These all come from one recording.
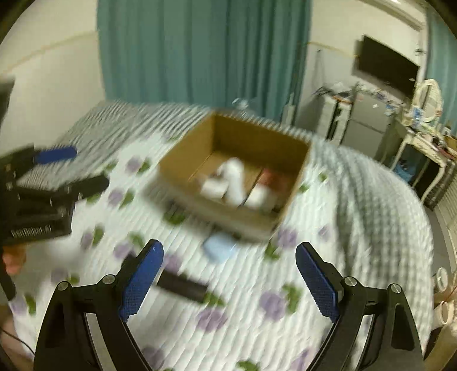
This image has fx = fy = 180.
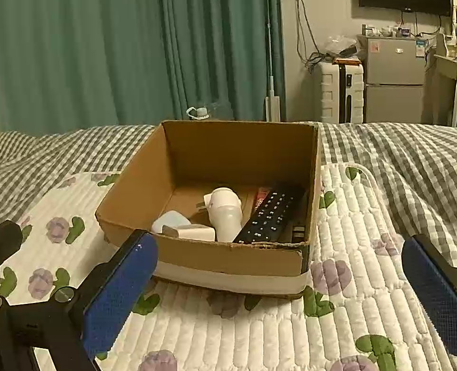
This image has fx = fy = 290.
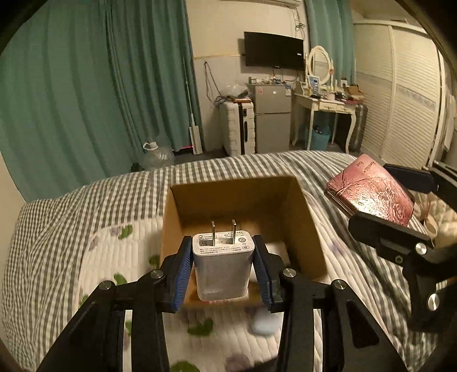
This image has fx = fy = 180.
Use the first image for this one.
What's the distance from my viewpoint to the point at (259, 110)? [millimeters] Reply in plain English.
Depth: 2076 mm.
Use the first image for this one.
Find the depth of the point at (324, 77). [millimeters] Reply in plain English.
Approximately 1526 mm.
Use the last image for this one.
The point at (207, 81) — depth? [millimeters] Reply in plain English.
The point at (207, 81) sits about 1663 mm away.
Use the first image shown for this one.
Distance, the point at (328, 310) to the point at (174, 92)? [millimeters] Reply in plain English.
About 1624 mm apart.
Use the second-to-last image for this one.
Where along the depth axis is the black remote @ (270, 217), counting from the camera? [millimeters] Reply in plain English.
The camera is 334 mm from the black remote @ (270, 217).
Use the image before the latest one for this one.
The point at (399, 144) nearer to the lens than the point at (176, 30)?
yes
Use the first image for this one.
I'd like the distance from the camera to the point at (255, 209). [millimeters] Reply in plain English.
Roughly 329 mm.
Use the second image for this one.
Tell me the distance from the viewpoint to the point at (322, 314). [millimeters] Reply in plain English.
The point at (322, 314) sits about 273 mm away.
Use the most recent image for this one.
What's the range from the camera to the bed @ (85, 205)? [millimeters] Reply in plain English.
405 mm.
